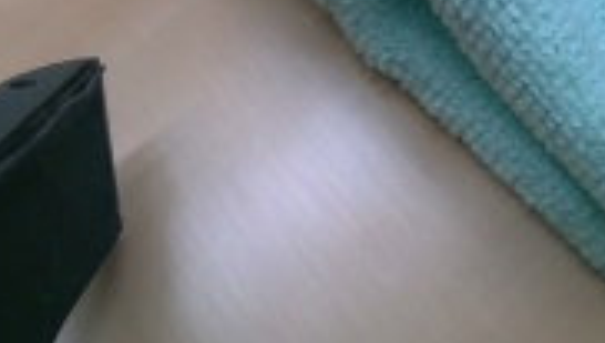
From the camera's viewpoint, the closer of the point at 54,251 and the point at 423,208 is the point at 54,251.
Out of the point at 94,144 and the point at 114,14, closest to the camera is the point at 94,144.
Straight-line distance, the point at 94,144 to the point at 533,324: 68 mm.
